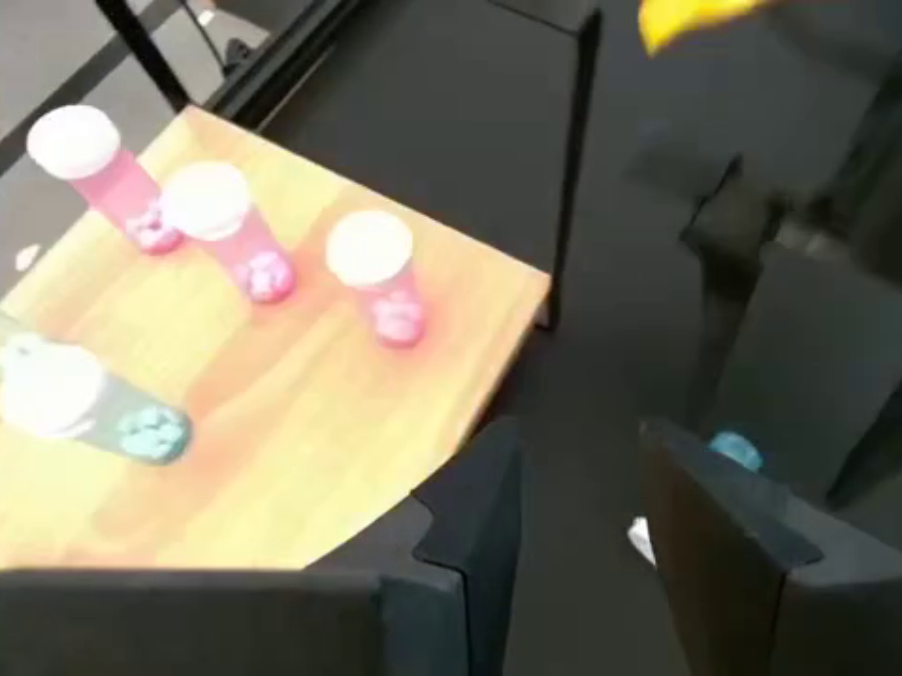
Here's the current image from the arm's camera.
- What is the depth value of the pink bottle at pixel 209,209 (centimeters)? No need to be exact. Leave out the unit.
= 20
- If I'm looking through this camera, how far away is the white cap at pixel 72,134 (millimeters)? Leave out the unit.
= 205
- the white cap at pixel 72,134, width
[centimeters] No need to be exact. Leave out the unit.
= 3
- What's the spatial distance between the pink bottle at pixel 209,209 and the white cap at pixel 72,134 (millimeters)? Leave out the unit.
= 60
